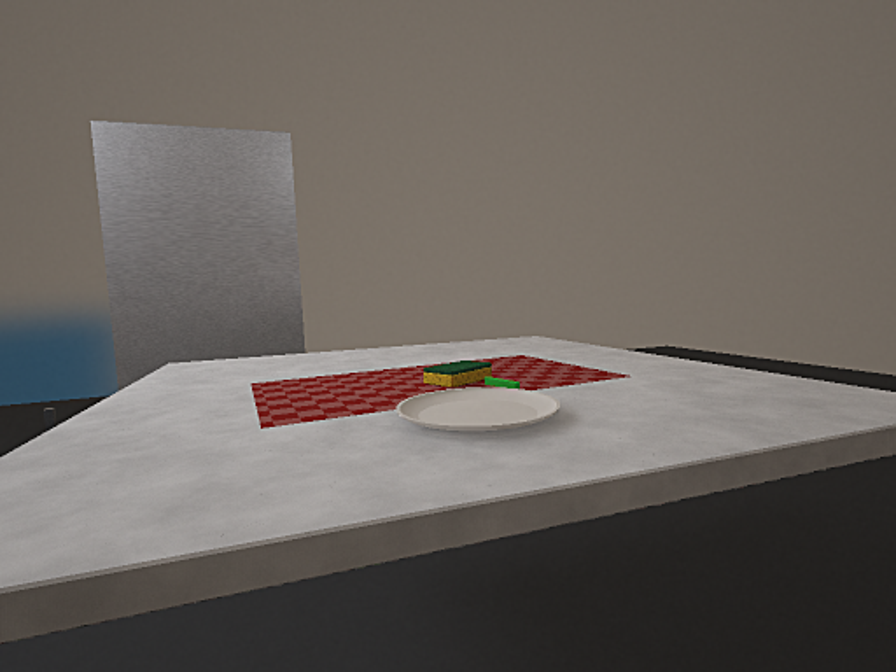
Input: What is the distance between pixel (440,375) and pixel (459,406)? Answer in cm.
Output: 14.6 cm
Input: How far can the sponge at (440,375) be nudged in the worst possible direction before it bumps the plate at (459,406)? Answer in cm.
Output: 7.2 cm
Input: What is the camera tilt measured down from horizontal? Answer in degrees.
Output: 5 deg
